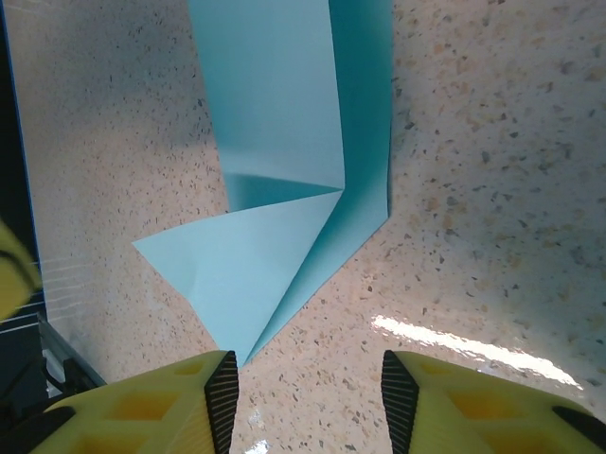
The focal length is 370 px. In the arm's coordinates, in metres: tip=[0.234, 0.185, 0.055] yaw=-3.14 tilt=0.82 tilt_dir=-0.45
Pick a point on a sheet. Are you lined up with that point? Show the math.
Sheet: pixel (285, 142)
Going straight down, the gripper lands at: (409, 316)
Error right in the image ≈ -0.059 m
Error up in the image ≈ 0.063 m
Image right, in the arm's axes = (cos(yaw), sin(yaw)) = (cos(-3.14), sin(-3.14)) = (-1.000, -0.002)
Image up, in the arm's axes = (-sin(yaw), cos(yaw)) = (0.002, -1.000)
Move = error right × image right + error up × image up = -0.059 × (-1.000, -0.002) + 0.063 × (0.002, -1.000) = (0.059, -0.063) m
Goal = tip + move = (0.234, 0.185) + (0.059, -0.063) = (0.293, 0.122) m
Distance to move = √(0.059² + (-0.063)²) = 0.086 m
Lined up (within 0.02 m)? 0.086 ≥ 0.02, so no
